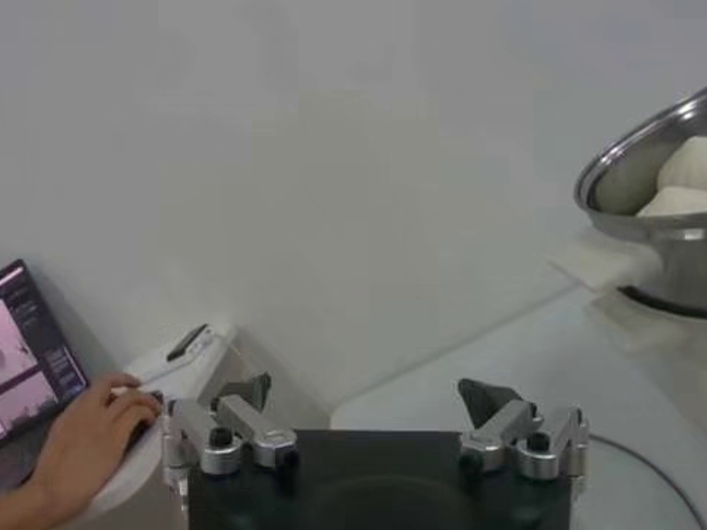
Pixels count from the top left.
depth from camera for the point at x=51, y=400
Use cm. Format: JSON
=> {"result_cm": 75.5}
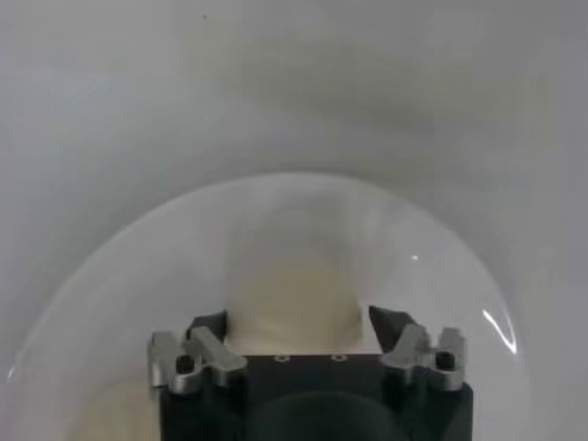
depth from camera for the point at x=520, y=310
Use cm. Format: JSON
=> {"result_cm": 29.4}
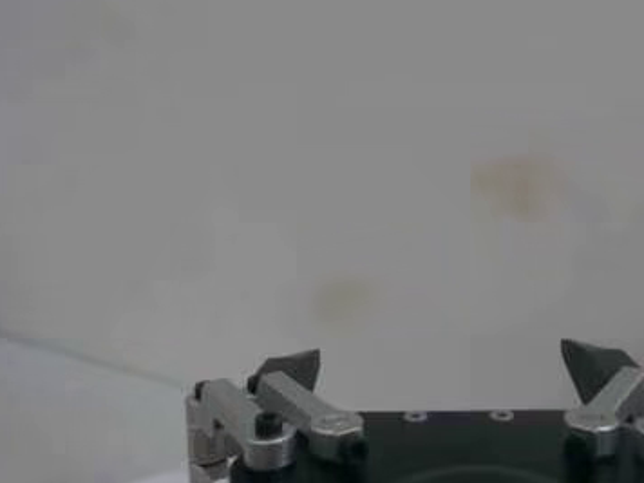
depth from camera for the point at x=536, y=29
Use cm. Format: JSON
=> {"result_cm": 56.8}
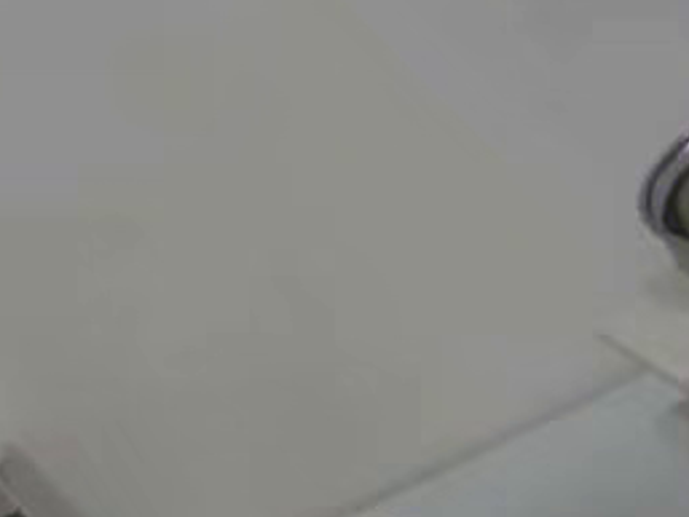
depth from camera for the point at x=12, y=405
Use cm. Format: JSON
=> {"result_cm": 69.9}
